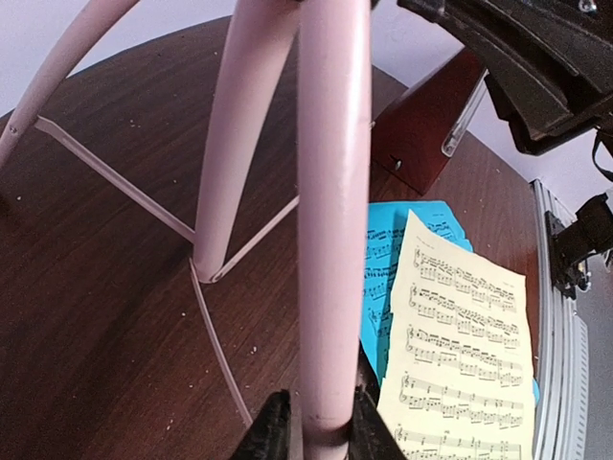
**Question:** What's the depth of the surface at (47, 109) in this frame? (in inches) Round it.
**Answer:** 10 inches

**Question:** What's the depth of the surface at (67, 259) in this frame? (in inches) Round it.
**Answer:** 8 inches

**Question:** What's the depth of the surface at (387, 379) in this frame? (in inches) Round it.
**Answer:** 10 inches

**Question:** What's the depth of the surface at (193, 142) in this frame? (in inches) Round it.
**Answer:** 12 inches

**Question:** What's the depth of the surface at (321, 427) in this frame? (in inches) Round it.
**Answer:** 3 inches

